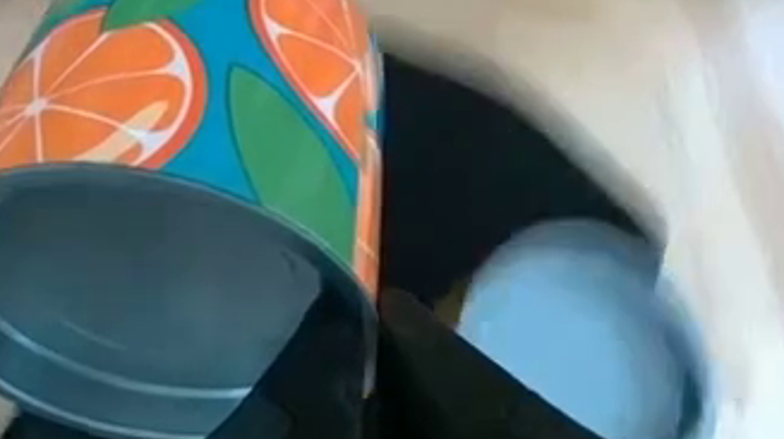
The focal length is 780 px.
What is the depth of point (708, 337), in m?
0.255
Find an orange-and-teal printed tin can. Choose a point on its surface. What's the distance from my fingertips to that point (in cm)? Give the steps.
Where the fingertips would meet: at (359, 321), depth ≈ 11.0 cm
Orange-and-teal printed tin can: at (133, 238), depth ≈ 12.3 cm
Forward = object depth - fingertip depth = 12.3 - 11.0 = 1.3 cm
Right of the fingertips ≈ -3.5 cm
Down from the fingertips ≈ -1.1 cm
Straight-line distance = √(forward² + right² + down²) = √(1.3² + (-3.5)² + (-1.1)²) = 3.9 cm
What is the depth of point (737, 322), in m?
0.261
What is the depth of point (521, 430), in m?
0.067
